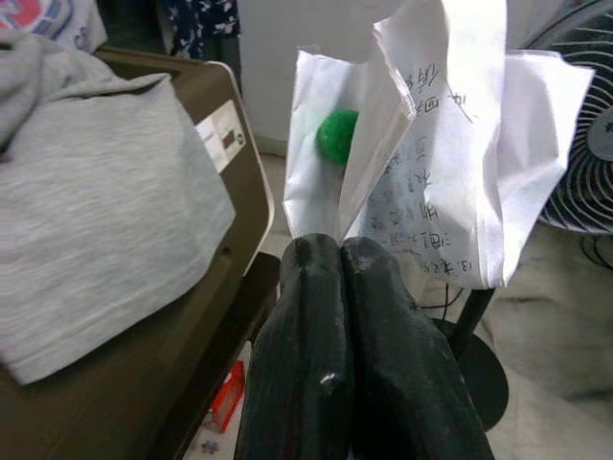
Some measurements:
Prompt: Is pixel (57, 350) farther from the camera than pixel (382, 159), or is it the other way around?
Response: Pixel (57, 350).

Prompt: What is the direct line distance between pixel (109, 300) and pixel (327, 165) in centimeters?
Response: 14.6 cm.

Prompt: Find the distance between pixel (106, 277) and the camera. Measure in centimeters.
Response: 20.8 cm.

